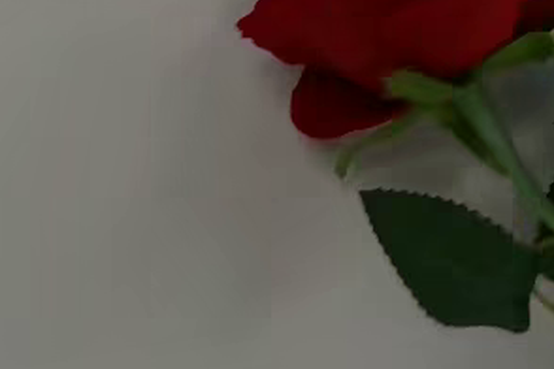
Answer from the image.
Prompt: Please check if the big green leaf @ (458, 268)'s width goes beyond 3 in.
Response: no

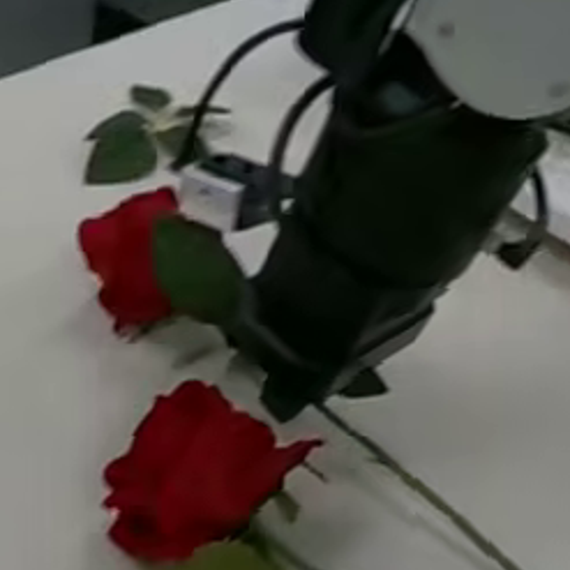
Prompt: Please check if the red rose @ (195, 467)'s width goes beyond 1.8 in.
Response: yes

